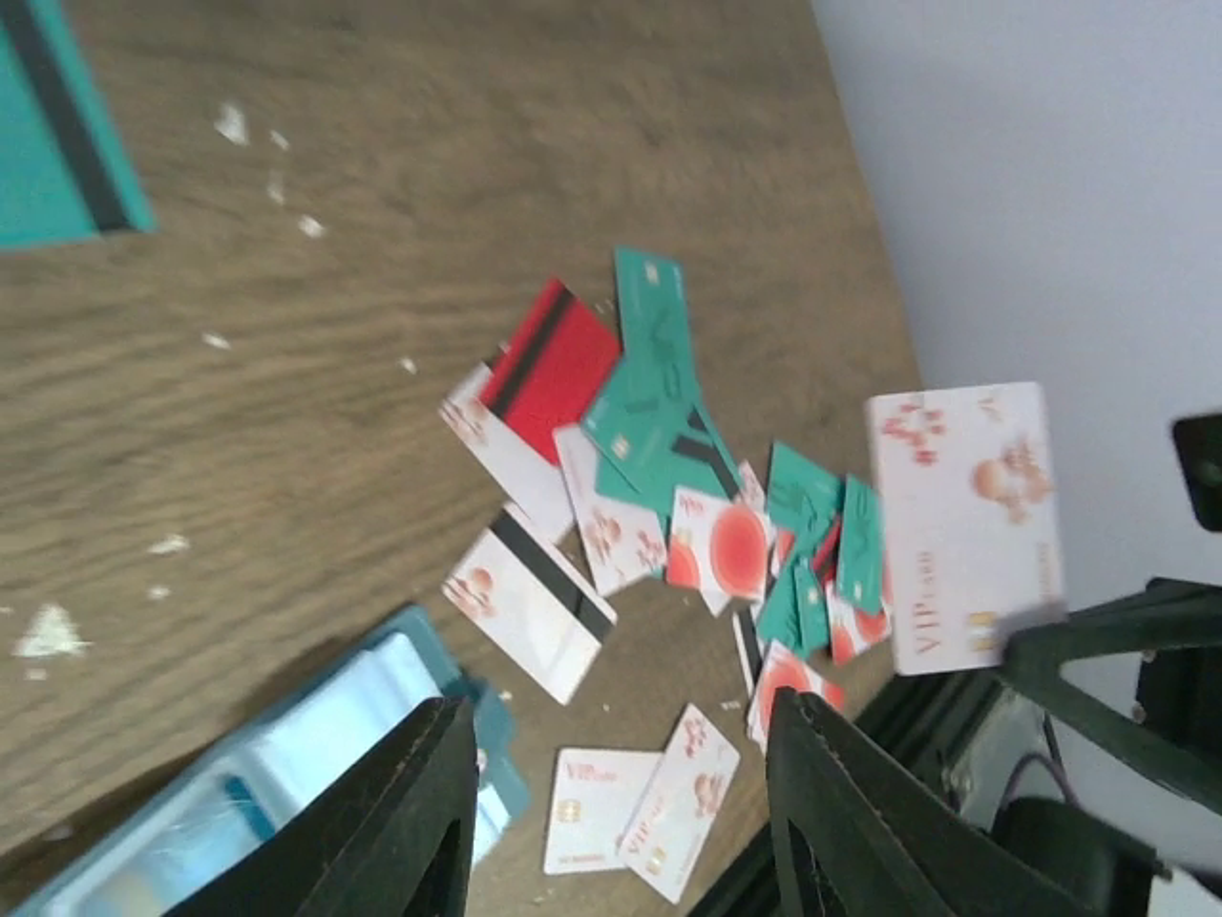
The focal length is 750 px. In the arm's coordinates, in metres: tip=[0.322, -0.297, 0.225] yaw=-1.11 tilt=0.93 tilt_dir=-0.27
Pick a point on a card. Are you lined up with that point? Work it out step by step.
Card: at (669, 830)
Where the gripper would land if lowered vertically: (202, 665)
Error right in the picture ≈ 0.227 m
Error up in the picture ≈ -0.092 m
Picture right, in the arm's axes = (cos(yaw), sin(yaw)) = (cos(-1.11), sin(-1.11)) = (0.445, -0.896)
Picture up, in the arm's axes = (-sin(yaw), cos(yaw)) = (0.896, 0.445)
Move = error right × picture right + error up × picture up = 0.227 × (0.445, -0.896) + (-0.092) × (0.896, 0.445) = (0.019, -0.244) m
New position = tip + move = (0.322, -0.297) + (0.019, -0.244) = (0.341, -0.541) m
Length of the move = √(0.019² + (-0.244)²) = 0.245 m
Lined up (within 0.02 m)? 0.245 ≥ 0.02, so no
